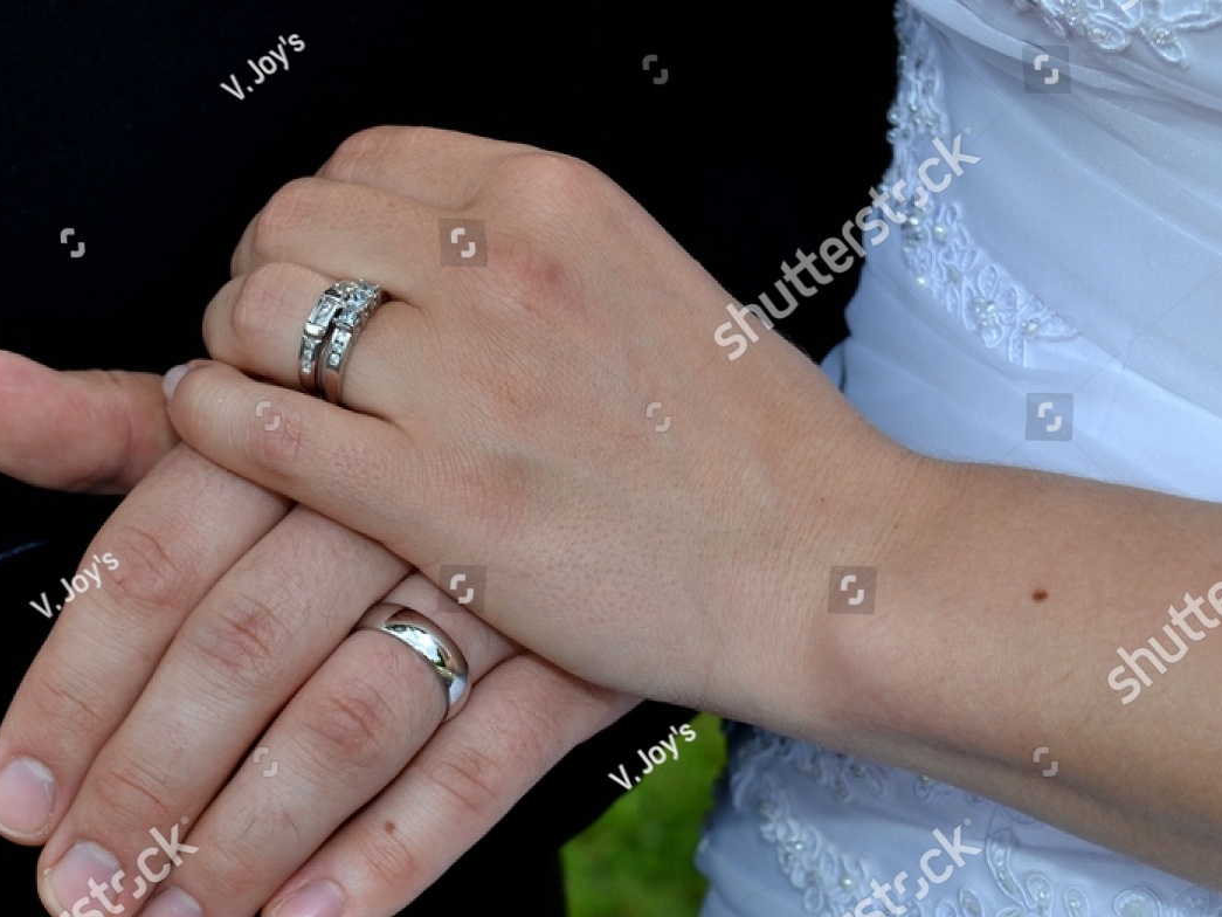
Q1. What's the camera's distance to the ring with diamond at <345, 333> (centimeters)? Answer in a sentence.
A1. The camera's distance to the ring with diamond at <345, 333> comes out to 42.9 centimeters.

Q2. What would a ruler say the ring with diamond at <345, 333> is, lengthwise (centimeters)? Answer in a sentence.
A2. The longest measurement of the ring with diamond at <345, 333> is around 2.1 centimeters.

